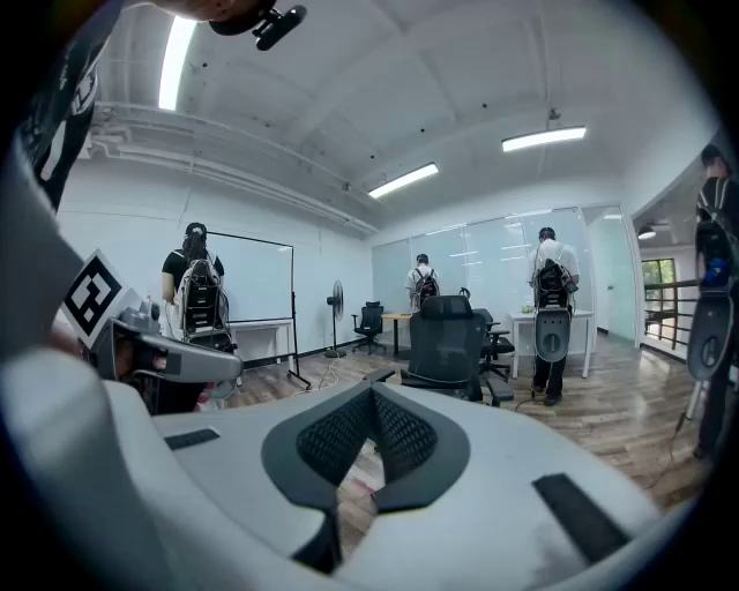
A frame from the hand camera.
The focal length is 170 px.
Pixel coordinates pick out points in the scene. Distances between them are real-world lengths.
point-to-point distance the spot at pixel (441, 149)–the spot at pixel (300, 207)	2.87 meters.
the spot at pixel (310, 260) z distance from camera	3.35 meters.
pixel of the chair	(449, 343)
